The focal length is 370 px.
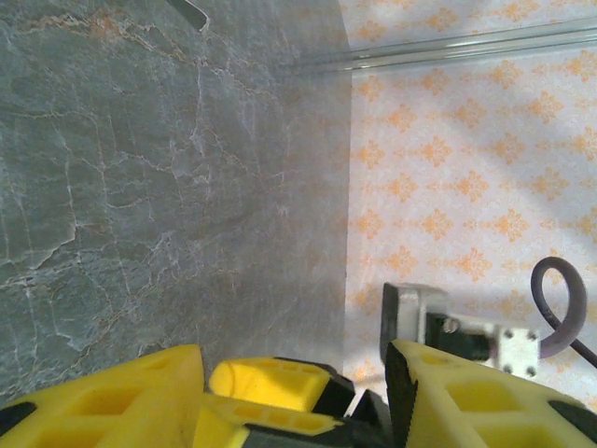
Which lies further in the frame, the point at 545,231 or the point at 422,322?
the point at 545,231

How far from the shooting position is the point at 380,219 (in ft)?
2.332

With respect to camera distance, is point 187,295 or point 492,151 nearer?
point 187,295

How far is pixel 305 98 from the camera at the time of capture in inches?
15.15

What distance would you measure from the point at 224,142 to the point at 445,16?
0.611 meters

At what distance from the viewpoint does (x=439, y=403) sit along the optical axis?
0.203 feet

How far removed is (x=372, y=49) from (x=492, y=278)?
0.494 m

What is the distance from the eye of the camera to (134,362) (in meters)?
0.080

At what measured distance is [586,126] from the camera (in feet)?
2.065

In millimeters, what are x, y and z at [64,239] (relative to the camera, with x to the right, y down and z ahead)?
(-73, 5, 116)

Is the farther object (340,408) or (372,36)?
(372,36)

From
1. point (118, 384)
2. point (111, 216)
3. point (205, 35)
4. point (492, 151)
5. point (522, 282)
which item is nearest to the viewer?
point (118, 384)

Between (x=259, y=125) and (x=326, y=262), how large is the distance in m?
0.261

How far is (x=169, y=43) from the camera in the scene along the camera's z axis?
0.543 feet

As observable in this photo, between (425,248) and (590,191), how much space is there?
0.930ft

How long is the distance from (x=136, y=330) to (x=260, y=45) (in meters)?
0.216

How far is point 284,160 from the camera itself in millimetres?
322

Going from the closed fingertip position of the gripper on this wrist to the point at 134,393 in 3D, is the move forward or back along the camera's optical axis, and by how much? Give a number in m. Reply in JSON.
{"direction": "back", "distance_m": 0.022}

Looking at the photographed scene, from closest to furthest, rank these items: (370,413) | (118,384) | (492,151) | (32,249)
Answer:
(118,384), (32,249), (370,413), (492,151)

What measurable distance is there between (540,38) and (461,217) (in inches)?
13.55

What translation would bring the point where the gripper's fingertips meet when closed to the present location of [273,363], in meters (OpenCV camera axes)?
(-0.013, 0.044, 0.115)

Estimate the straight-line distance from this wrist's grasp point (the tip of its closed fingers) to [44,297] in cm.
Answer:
7.9

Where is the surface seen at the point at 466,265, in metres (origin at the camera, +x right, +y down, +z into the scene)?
(0.308, 0.072, 0.651)

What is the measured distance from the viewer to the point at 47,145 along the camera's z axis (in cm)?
11.0

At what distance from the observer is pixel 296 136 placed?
0.356 metres

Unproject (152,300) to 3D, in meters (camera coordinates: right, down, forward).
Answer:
(-0.060, 0.032, 0.156)

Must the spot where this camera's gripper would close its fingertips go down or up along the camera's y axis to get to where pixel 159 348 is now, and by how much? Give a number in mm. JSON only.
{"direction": "down", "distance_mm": 20}
